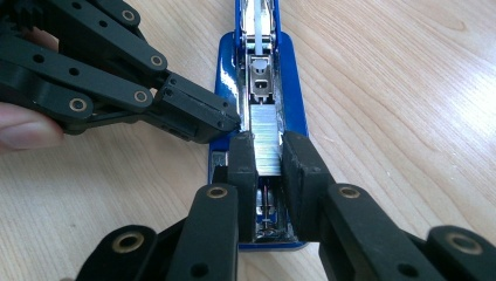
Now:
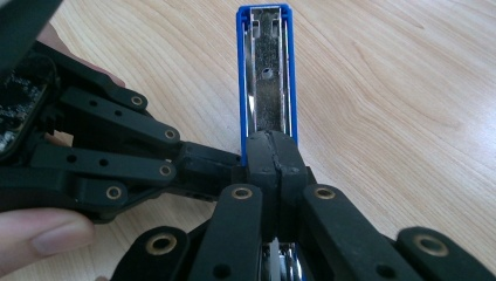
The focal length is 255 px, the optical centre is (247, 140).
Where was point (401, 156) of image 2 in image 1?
[369, 14]
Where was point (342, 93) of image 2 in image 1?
out of view
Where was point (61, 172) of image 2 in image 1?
on the gripper
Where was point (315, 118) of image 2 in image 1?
out of view
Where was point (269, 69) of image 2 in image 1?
out of view
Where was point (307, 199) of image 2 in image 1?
on the gripper
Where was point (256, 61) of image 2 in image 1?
out of view
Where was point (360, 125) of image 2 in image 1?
out of view
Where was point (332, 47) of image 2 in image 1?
out of view
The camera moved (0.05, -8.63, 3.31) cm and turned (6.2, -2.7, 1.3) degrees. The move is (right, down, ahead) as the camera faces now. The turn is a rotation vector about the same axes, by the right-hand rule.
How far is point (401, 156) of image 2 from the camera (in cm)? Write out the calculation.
In image 1: (369, 14)
Lens distortion: small
With the camera's turn undone = (369, 14) rotated by (-6.2, 2.7, -1.3) degrees = (375, 42)
Disparity in y = 42 - 156 = -114 px
Pixels from centre = 42 - 140 = -98 px
Depth = (focal length * move down - pixels from centre * move ahead) / disparity = (255 * (-8.63) - (-98) * 3.31) / (-114) = (-2200.65 - (-324.38)) / (-114) = -1876.27 / (-114) = 16.5 cm
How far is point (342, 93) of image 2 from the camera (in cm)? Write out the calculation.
In image 1: out of view, so can't triangulate
Estimated depth ~ 18.4 cm
